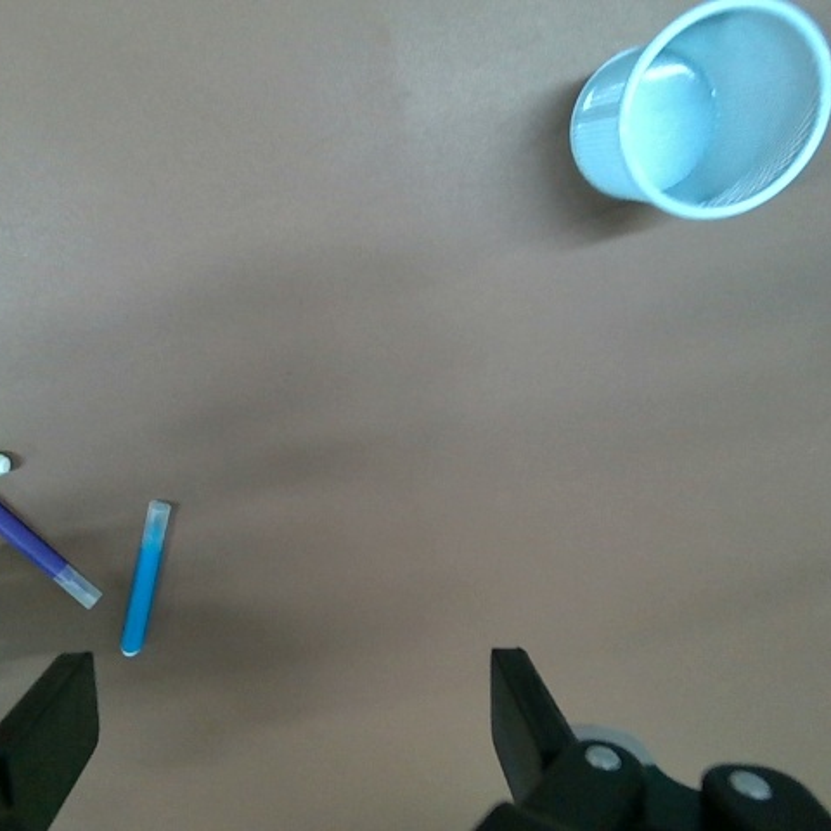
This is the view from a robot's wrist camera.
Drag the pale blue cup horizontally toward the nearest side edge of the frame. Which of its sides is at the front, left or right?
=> right
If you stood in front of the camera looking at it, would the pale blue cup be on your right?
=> no
